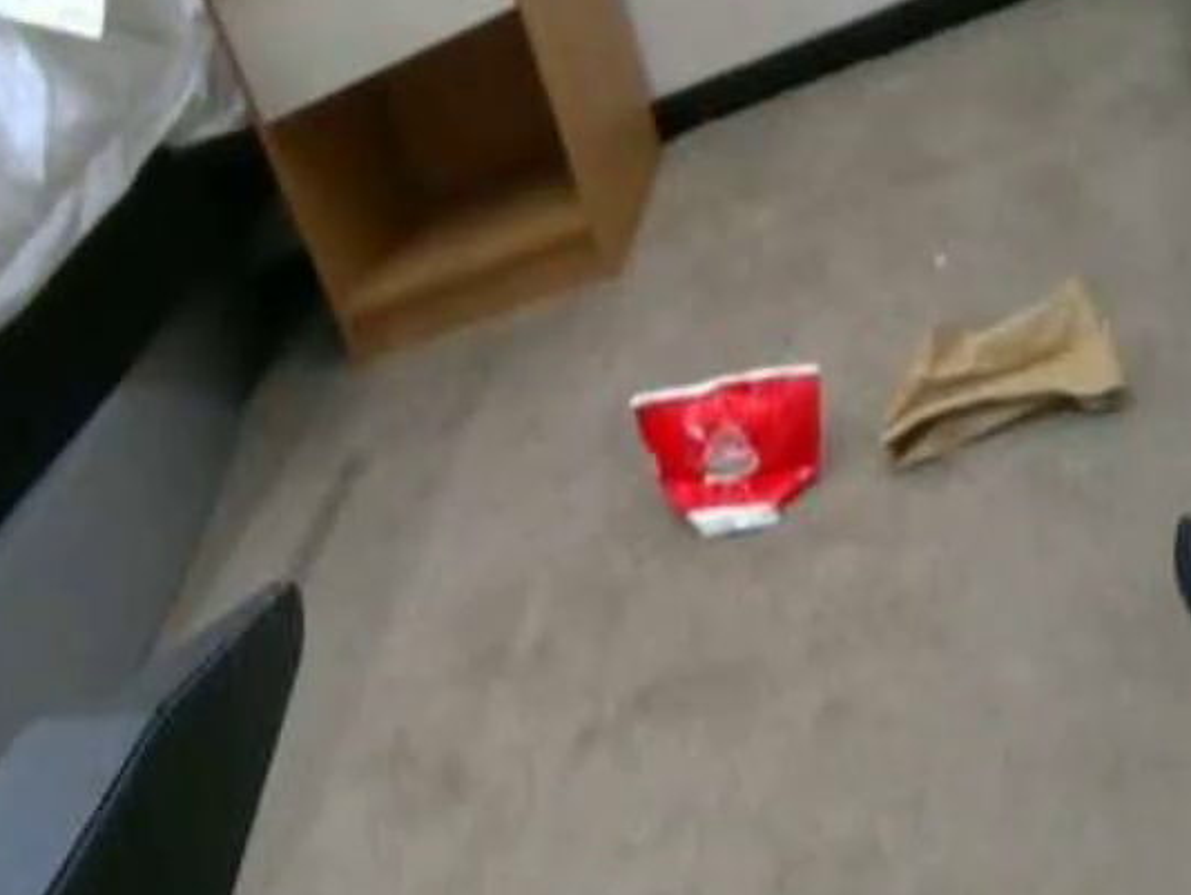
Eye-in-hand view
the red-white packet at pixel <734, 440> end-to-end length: 141 millimeters
